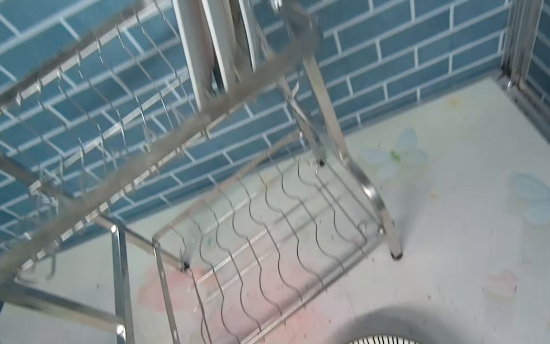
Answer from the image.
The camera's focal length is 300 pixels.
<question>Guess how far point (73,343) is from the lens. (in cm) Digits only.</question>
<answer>58.9</answer>
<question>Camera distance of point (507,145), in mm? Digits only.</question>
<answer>439</answer>
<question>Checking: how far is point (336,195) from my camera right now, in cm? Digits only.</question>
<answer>52.4</answer>
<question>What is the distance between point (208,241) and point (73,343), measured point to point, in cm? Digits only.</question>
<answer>29.6</answer>
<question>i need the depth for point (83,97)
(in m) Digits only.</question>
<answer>0.557</answer>
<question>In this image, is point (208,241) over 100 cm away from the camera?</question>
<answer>no</answer>
